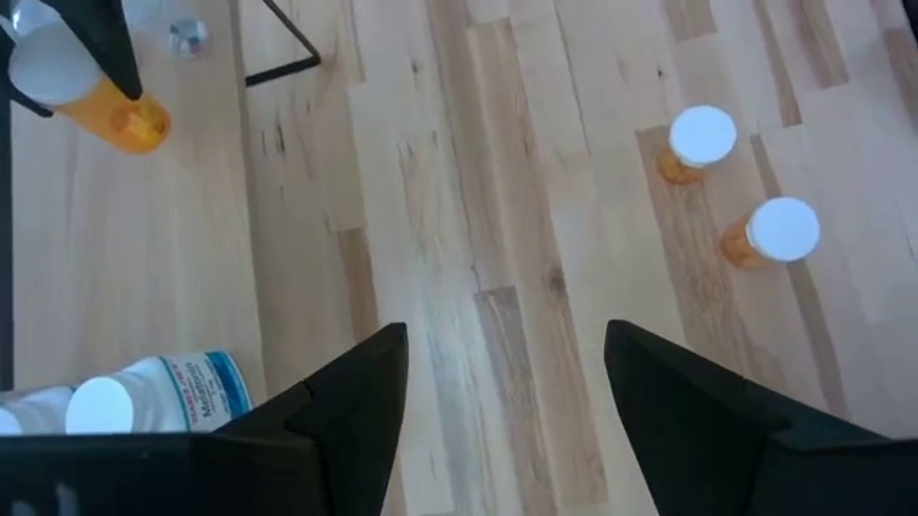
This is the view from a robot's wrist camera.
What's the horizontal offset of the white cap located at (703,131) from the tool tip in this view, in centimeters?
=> right 16.7 cm
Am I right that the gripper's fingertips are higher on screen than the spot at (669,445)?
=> yes
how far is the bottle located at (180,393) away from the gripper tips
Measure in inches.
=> approx. 8.2 in
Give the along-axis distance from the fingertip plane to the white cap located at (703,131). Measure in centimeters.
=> approx. 26.0 cm
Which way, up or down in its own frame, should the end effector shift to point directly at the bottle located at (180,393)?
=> down
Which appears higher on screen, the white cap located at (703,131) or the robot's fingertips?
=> the white cap located at (703,131)
